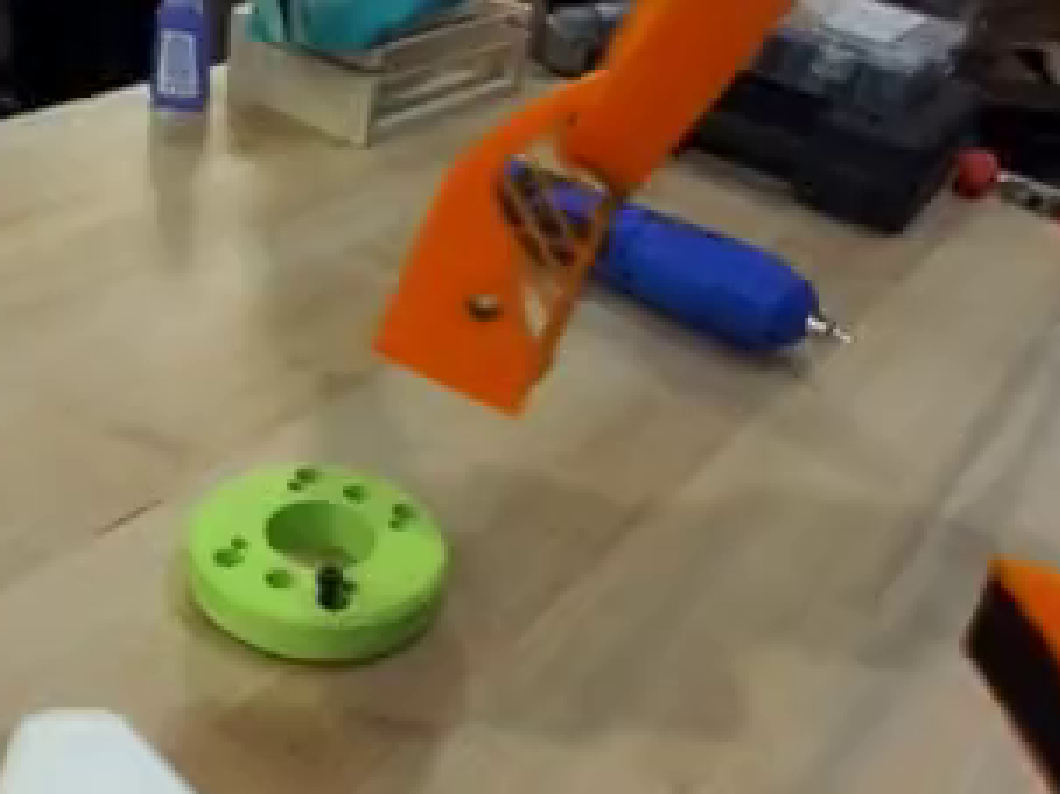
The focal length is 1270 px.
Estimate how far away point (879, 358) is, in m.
0.647
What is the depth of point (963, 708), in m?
0.438
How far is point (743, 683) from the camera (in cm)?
43.2
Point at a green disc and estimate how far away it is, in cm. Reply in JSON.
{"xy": [316, 547], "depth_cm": 45.0}
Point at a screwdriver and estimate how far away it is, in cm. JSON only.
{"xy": [690, 271], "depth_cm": 61.7}
